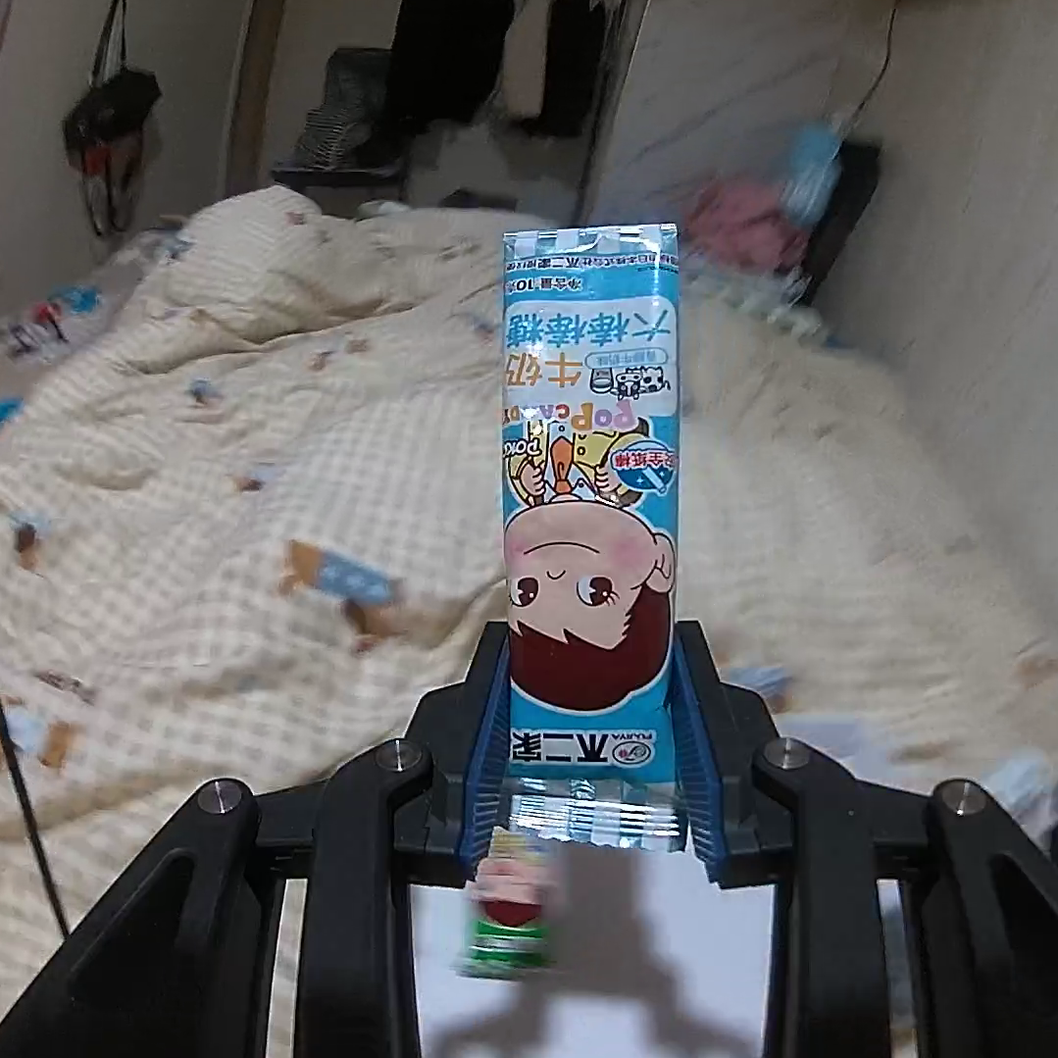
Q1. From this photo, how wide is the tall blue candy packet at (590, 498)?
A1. Looks like 32 millimetres.

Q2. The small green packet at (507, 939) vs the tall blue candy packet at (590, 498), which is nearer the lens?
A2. Looks like the tall blue candy packet.

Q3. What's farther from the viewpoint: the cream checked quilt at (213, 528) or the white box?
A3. My answer is the cream checked quilt.

